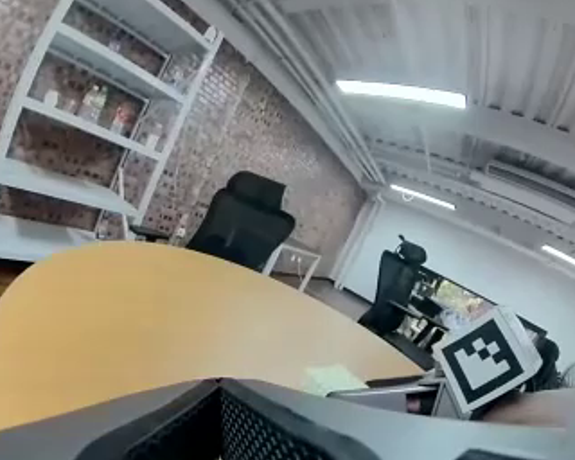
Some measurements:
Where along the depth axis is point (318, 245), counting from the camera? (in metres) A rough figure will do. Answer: 5.1 m.
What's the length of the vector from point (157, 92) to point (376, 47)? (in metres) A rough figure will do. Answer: 2.1 m.
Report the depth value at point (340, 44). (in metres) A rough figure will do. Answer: 2.5 m.
